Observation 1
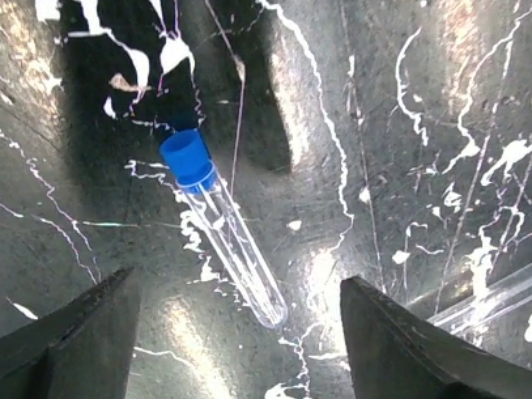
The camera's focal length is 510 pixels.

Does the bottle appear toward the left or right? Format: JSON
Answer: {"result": "left"}
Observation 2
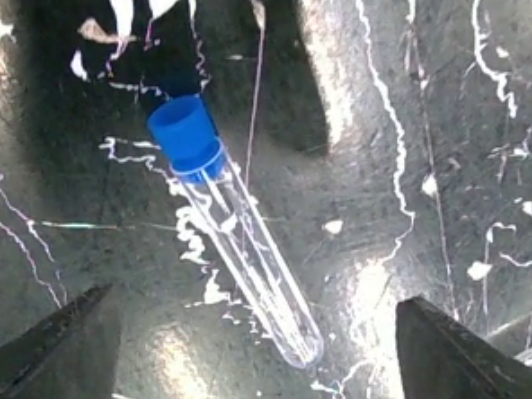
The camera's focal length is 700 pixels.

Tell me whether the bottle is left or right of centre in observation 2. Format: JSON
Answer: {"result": "left"}
